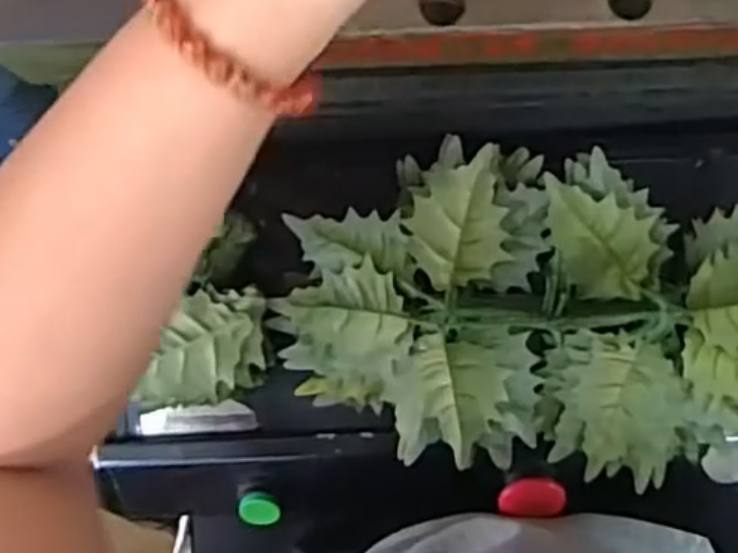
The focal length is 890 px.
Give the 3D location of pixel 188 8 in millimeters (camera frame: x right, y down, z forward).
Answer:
(-49, -73, 248)

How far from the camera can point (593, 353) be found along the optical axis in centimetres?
47.3

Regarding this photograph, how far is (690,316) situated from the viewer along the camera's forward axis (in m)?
0.456

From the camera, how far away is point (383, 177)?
0.525 metres

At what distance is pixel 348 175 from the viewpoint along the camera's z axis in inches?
20.81

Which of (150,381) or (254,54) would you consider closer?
(254,54)

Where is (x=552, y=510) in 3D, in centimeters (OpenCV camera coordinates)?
(10.8, 13.8, 51.3)

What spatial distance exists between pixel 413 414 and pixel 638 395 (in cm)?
12.4

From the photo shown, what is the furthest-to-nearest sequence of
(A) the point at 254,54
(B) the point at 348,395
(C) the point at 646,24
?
(B) the point at 348,395
(C) the point at 646,24
(A) the point at 254,54

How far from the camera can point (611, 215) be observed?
18.40 inches

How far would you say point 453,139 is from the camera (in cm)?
47.9

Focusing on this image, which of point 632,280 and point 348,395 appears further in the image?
point 348,395

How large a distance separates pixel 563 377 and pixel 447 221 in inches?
4.28

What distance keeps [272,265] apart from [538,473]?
0.658 feet

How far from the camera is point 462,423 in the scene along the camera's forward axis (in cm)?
48.3

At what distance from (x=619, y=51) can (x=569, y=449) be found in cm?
20.8

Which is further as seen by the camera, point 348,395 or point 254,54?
point 348,395

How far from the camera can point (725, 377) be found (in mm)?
477

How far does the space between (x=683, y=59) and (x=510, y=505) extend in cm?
26.8

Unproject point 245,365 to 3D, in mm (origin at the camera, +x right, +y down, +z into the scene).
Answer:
(-67, 48, 485)

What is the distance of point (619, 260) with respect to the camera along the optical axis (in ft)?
1.514

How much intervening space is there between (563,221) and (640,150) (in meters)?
0.078

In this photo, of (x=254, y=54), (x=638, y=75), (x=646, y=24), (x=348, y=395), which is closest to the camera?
(x=254, y=54)
